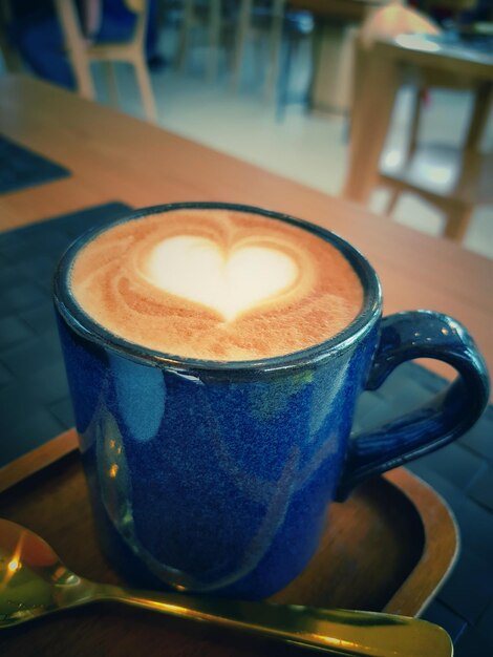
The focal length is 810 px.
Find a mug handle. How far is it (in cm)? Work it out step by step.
Location: (429, 416)
Edges: (343, 500), (456, 321)
Apparent size = sqrt((456 - 343)^2 + (500 - 321)^2) = 212 px
Actual size ≈ 6.1 cm
Distance = focal length * actual size / apparent size = 810 * 6.1 / 212 = 23.3 cm
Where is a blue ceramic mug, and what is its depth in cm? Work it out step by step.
Location: (247, 437)
Edges: (89, 481), (483, 367)
Apparent size = sqrt((483 - 89)^2 + (481 - 367)^2) = 410 px
Actual size ≈ 10.8 cm
Distance = focal length * actual size / apparent size = 810 * 10.8 / 410 = 21.3 cm
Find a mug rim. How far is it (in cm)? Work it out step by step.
Location: (217, 365)
Edges: (54, 296), (381, 305)
Apparent size = sqrt((381 - 54)^2 + (305 - 296)^2) = 327 px
Actual size ≈ 8.2 cm
Distance = focal length * actual size / apparent size = 810 * 8.2 / 327 = 20.3 cm
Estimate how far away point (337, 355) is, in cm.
19.8
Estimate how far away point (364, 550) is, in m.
0.257
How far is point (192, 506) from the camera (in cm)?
21.1
